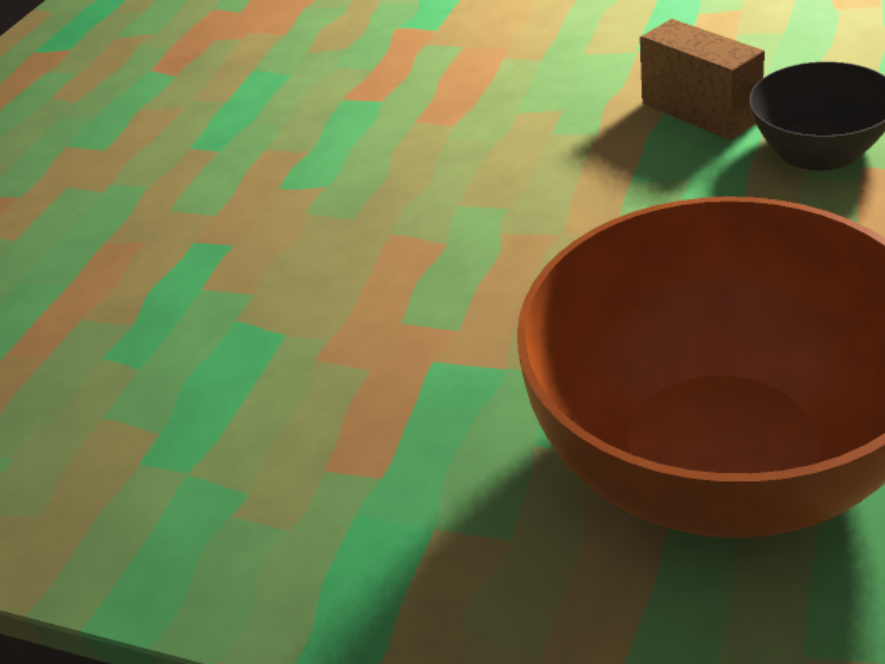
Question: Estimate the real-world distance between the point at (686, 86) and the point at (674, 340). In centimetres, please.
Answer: 29.4 cm.

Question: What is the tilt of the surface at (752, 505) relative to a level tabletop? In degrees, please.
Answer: 85 degrees.

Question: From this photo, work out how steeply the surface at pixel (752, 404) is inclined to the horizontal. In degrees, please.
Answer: 0 degrees.

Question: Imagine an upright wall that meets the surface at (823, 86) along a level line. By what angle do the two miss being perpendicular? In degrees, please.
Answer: 65 degrees.

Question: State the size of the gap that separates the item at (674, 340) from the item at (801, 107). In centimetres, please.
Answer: 16.6 cm.

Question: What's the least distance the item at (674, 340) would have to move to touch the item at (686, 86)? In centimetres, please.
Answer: 22.3 cm.

